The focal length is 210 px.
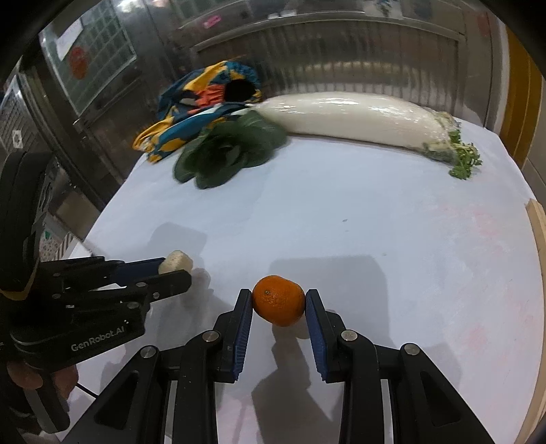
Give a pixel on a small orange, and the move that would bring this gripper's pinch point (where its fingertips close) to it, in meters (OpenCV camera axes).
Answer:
(278,305), offset (0.001, -0.002, -0.019)

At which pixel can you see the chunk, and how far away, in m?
(177, 261), 0.162 m

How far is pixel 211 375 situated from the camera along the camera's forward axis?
0.06 metres

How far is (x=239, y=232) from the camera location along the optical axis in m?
0.21

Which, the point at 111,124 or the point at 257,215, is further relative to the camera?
the point at 111,124

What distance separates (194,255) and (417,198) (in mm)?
239

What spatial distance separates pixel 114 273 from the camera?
5.24 inches

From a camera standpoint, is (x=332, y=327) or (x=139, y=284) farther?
(x=139, y=284)

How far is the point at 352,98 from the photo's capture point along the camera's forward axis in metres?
0.21

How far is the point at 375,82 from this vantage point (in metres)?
0.32

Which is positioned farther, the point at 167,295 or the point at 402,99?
the point at 402,99

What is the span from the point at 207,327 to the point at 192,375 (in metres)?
0.11

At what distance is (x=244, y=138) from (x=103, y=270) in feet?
0.75

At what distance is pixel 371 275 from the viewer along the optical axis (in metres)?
0.15

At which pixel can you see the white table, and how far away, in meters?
(375, 221), 0.177 meters

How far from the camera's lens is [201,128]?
0.36 metres

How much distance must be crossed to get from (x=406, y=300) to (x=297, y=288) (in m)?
0.09

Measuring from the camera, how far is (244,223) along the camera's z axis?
0.21m

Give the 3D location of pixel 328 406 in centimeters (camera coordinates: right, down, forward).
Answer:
(3.6, 10.9, 10.6)

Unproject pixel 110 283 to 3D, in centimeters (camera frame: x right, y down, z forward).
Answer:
(-13.9, 3.4, 13.6)
